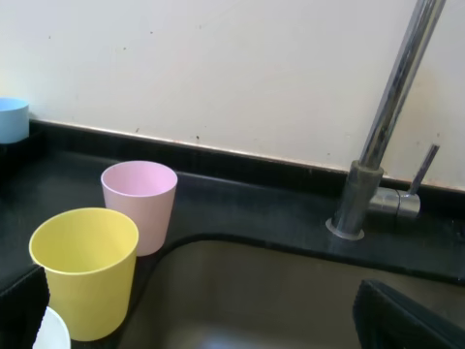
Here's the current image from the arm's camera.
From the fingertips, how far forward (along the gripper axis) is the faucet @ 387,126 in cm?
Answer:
27.2 cm
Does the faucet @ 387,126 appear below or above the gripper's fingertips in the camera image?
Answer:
above
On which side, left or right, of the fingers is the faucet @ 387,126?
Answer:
right
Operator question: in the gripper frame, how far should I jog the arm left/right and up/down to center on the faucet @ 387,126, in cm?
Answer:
right: 20.2 cm, down: 4.0 cm
